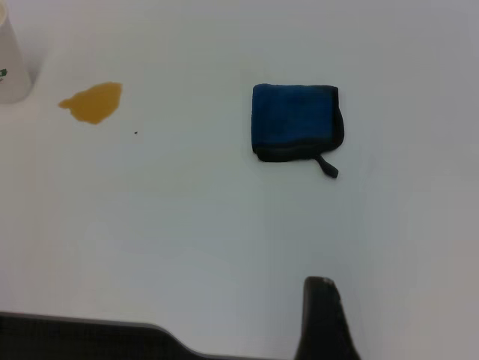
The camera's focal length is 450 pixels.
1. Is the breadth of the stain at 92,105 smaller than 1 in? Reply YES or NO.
NO
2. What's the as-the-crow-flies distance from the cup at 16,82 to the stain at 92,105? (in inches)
about 3.9 in
